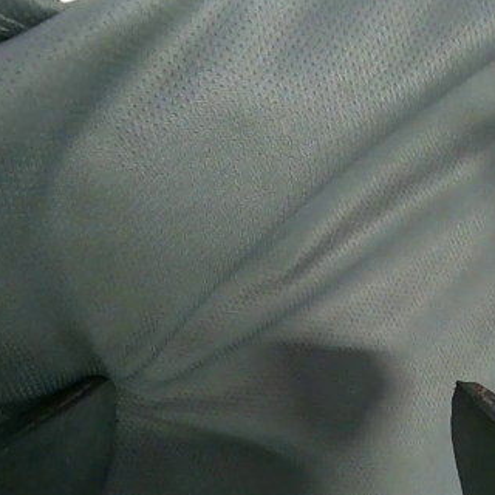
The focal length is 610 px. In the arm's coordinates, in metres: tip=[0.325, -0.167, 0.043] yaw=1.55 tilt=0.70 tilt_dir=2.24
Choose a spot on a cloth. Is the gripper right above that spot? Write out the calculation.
Cloth: pixel (282, 228)
Where the gripper would land: (252, 370)
Offset right in the image ≈ 0.008 m
Offset up in the image ≈ 0.038 m
Image right, in the arm's axes = (cos(yaw), sin(yaw)) = (cos(1.55), sin(1.55)) = (0.021, 1.000)
Image up, in the arm's axes = (-sin(yaw), cos(yaw)) = (-1.000, 0.021)
Move = offset right × image right + offset up × image up = 0.008 × (0.021, 1.000) + 0.038 × (-1.000, 0.021) = (-0.038, 0.009) m
Goal = tip + move = (0.325, -0.167) + (-0.038, 0.009) = (0.287, -0.158) m
Length of the move = √((-0.038)² + 0.009²) = 0.039 m
Lined up (within 0.02 m)? 0.039 ≥ 0.02, so no
